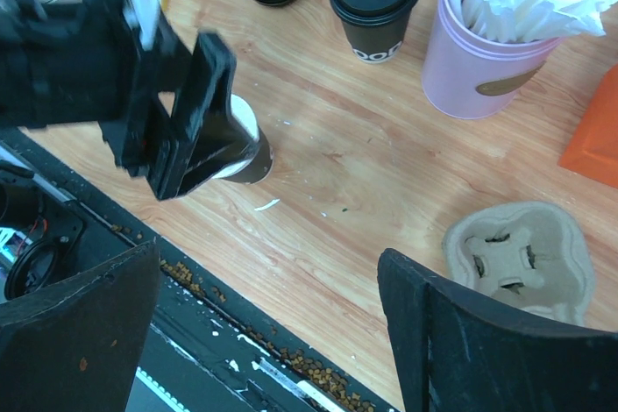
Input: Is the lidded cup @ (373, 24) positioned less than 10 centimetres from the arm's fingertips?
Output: no
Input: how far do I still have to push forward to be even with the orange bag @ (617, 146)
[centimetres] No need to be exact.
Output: 15 centimetres
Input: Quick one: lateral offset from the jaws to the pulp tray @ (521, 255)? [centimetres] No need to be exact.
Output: right 23 centimetres
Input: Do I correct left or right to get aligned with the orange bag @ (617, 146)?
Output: right
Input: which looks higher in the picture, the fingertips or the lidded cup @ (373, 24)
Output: the lidded cup @ (373, 24)
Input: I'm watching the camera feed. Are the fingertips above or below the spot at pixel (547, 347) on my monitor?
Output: above
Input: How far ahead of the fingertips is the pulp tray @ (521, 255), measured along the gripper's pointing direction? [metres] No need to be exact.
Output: 0.11 metres
